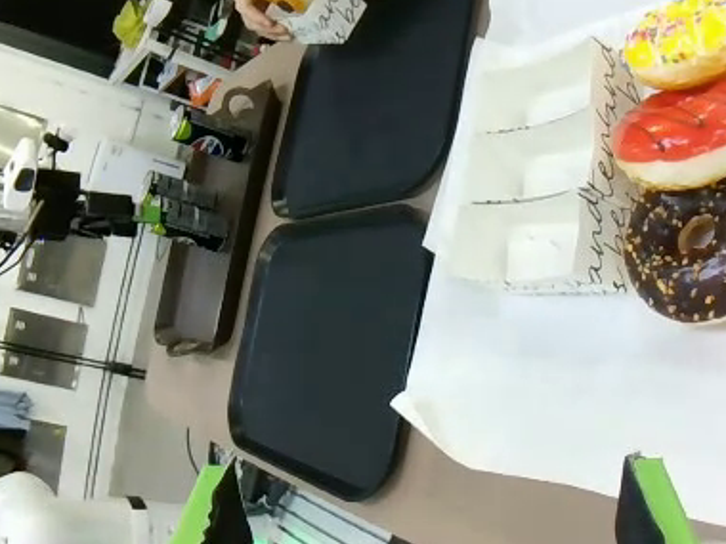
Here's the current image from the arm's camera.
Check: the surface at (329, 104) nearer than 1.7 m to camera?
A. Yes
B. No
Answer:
A.
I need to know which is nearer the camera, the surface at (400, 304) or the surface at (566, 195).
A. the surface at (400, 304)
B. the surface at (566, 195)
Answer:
B.
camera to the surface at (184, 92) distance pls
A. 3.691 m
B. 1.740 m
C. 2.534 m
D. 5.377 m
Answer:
A.
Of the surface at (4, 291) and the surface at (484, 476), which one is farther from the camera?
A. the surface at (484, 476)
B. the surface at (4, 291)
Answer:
B.
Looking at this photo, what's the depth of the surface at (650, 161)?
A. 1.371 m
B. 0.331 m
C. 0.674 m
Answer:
B.
